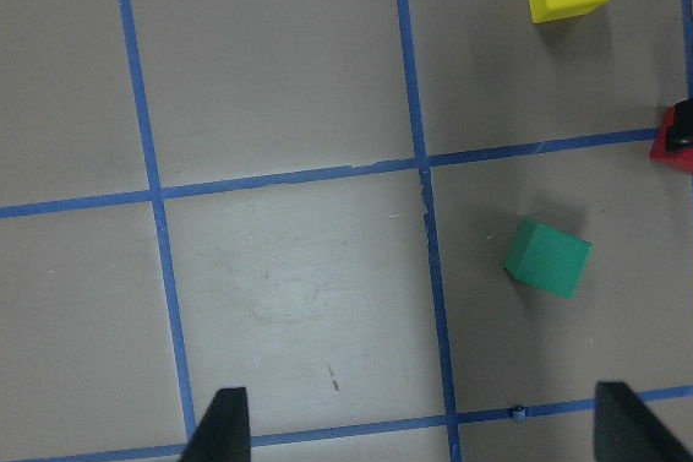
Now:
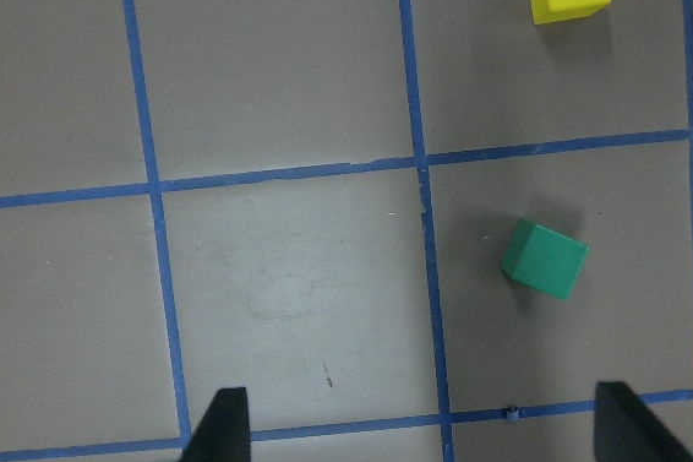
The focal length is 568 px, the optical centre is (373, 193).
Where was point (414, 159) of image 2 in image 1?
[415, 161]
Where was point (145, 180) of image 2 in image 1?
[146, 188]
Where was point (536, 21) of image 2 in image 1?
[535, 20]
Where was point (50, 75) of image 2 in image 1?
[50, 84]
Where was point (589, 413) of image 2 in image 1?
[592, 412]
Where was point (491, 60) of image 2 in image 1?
[490, 60]
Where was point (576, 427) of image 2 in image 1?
[583, 425]
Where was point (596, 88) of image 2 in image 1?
[597, 86]
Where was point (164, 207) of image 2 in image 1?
[166, 214]
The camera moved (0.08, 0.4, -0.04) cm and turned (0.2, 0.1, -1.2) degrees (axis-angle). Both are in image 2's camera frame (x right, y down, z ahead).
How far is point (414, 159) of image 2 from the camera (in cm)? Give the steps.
Same point in image 1: (415, 161)
Lens distortion: small
With the camera's turn undone = (415, 161) rotated by (-0.2, -0.1, 1.2) degrees = (415, 164)
Parallax in y = 164 - 159 = 5 px, too small to triangulate
Depth by eye: about 50.3 cm
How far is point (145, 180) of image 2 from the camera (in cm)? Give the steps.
Same point in image 1: (146, 188)
Lens distortion: small
With the camera's turn undone = (146, 188) rotated by (-0.2, -0.1, 1.2) degrees = (145, 185)
Parallax in y = 185 - 180 = 5 px, too small to triangulate
Depth by eye: about 50.6 cm
